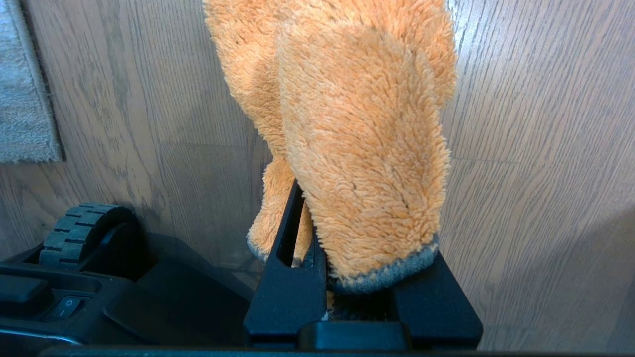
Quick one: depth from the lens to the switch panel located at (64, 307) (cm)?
It's roughly 30.1 centimeters from the lens.

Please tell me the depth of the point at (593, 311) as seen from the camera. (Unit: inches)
About 19.1 inches.

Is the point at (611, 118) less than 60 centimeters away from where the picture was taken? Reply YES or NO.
YES

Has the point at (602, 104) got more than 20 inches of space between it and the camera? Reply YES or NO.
NO

